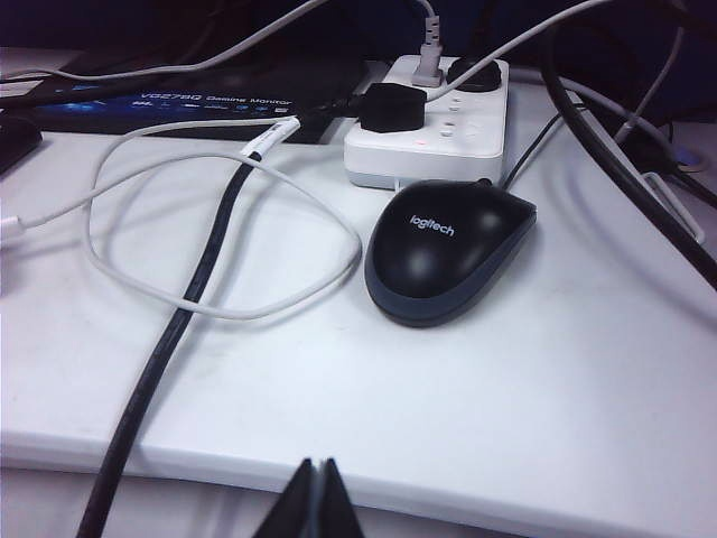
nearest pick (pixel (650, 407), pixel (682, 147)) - Pixel (650, 407)
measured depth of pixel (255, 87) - 0.408 m
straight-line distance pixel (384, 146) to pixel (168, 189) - 0.129 m
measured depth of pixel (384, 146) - 0.290 m
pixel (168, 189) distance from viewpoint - 0.300 m
